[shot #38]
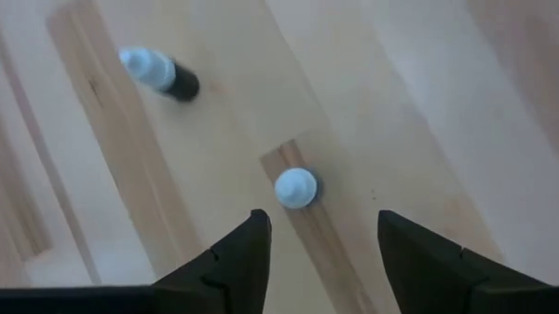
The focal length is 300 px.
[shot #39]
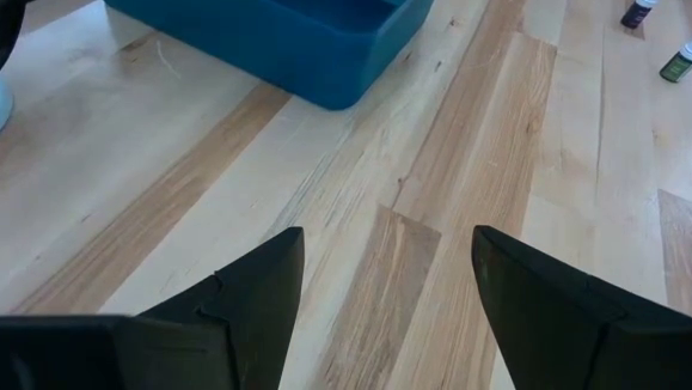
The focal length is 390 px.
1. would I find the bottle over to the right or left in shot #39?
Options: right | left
right
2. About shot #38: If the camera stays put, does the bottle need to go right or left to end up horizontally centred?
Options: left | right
right
